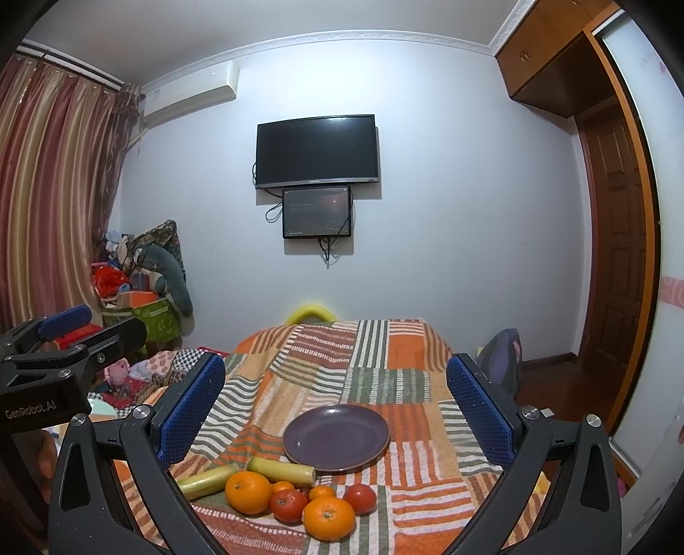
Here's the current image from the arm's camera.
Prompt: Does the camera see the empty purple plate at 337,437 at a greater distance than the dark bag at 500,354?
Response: nope

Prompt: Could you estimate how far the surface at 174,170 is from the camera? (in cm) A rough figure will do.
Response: Approximately 155 centimeters.

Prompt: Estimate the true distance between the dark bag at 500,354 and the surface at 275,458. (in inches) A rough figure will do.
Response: I'd say 55 inches.

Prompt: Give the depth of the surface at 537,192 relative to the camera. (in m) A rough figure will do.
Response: Maybe 1.33 meters.

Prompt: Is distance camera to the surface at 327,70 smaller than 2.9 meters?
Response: yep

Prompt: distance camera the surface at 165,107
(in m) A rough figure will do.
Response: Estimated at 1.36 meters.

